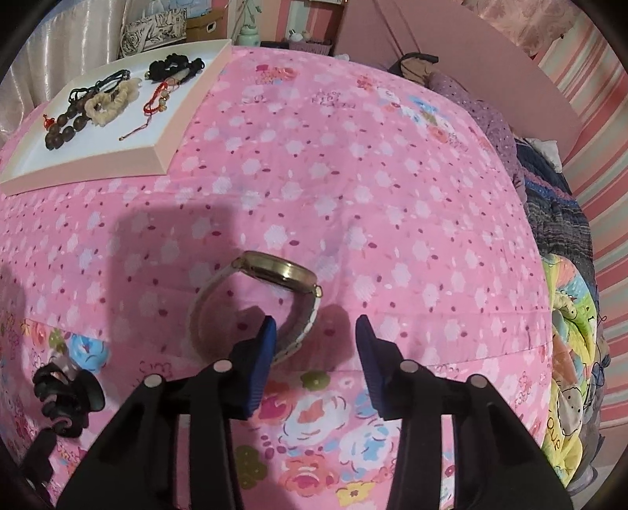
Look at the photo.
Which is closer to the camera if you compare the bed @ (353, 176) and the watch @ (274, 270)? the watch
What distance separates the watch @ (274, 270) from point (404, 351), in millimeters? 99mm
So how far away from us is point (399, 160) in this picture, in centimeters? 19.9cm
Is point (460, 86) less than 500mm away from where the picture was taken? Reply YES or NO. NO
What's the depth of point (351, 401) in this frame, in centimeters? 12.6cm
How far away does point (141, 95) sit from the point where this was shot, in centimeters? 19.4cm
